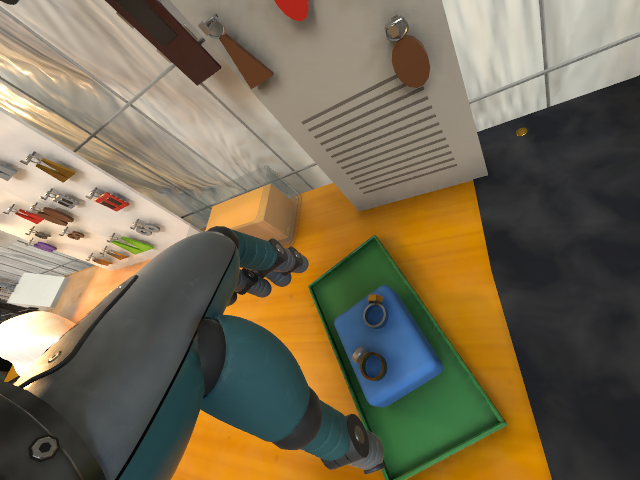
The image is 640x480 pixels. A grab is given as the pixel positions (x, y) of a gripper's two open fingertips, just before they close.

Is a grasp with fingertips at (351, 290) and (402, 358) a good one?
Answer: No

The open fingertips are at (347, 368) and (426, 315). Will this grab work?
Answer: Yes

